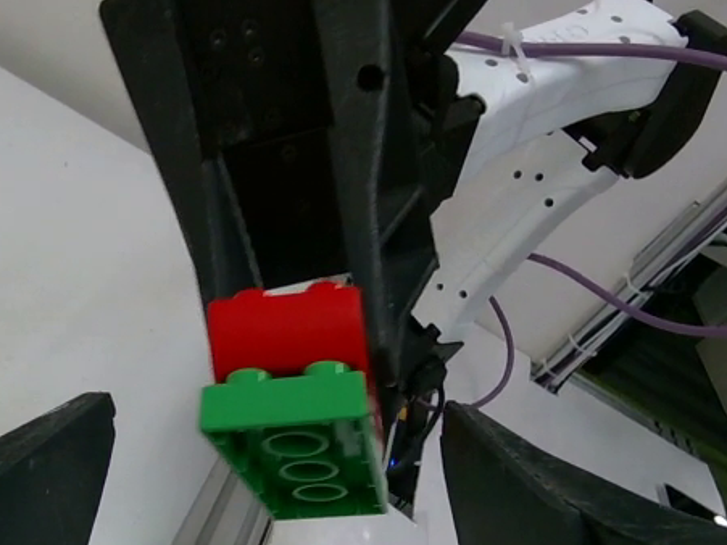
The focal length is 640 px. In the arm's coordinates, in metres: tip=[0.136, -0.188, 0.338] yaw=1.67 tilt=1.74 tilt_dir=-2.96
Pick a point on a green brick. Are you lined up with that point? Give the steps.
Green brick: at (282, 452)
Where the gripper would land, going straight down: (272, 411)
Error right in the image ~ -0.001 m
Error up in the image ~ -0.019 m
Image right, in the arm's axes = (cos(yaw), sin(yaw)) = (cos(1.67), sin(1.67)) = (-0.099, 0.995)
Image up, in the arm's axes = (-sin(yaw), cos(yaw)) = (-0.995, -0.099)
Move = error right * image right + error up * image up = -0.001 * (-0.099, 0.995) + (-0.019) * (-0.995, -0.099) = (0.019, 0.001) m
Goal = tip + move = (0.136, -0.188) + (0.019, 0.001) = (0.155, -0.187) m
Distance to move = sqrt(0.019**2 + 0.001**2) = 0.019 m
Lined up (within 0.02 m)? 0.019 < 0.02, so yes
